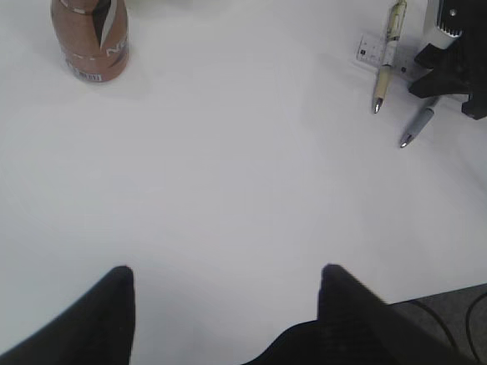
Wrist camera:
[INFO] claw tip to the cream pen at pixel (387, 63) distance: 17 inches.
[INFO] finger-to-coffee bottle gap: 10 inches.
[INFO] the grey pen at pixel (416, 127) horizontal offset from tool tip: Right: 8 inches.
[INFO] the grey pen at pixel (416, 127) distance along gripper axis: 14 inches.
